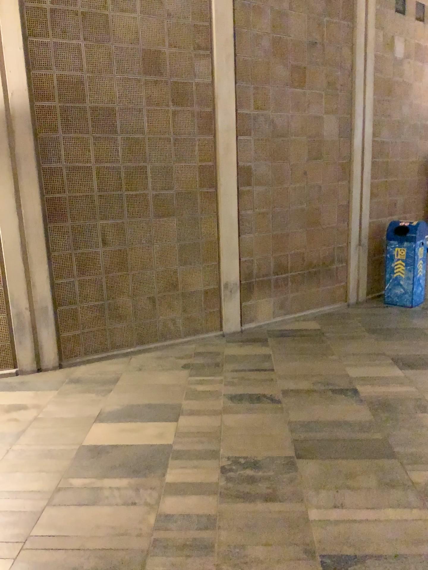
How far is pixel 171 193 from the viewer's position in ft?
15.1

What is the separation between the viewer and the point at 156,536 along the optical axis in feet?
7.36

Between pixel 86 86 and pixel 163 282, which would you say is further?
pixel 163 282

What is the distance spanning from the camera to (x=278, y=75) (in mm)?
4949

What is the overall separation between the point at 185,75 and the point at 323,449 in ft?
11.4

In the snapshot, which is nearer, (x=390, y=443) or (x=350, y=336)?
(x=390, y=443)

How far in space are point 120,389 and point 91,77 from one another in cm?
268

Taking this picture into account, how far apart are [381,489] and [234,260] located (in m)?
2.89

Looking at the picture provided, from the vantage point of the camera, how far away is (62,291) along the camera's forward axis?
169 inches

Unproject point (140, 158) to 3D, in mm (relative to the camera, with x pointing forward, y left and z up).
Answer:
(4410, 677, 1127)

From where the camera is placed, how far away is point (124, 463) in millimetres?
2834

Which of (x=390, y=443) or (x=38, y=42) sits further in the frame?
(x=38, y=42)

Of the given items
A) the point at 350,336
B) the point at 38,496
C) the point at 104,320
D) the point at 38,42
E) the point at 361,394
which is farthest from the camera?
the point at 350,336

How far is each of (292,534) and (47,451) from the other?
1.61 metres

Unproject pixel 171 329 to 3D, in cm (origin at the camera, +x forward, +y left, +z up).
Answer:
(489, 43, -53)

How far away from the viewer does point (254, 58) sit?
15.8 feet

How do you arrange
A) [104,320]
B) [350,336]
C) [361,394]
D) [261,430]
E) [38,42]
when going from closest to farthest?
[261,430] → [361,394] → [38,42] → [104,320] → [350,336]

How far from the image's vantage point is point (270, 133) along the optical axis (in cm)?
500

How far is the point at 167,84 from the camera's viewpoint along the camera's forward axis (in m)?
4.40

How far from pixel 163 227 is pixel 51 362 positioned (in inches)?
64.8

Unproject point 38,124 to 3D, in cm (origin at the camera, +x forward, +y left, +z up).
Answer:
(397, 147, 130)

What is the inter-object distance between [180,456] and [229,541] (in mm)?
754

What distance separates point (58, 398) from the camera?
3.71 metres
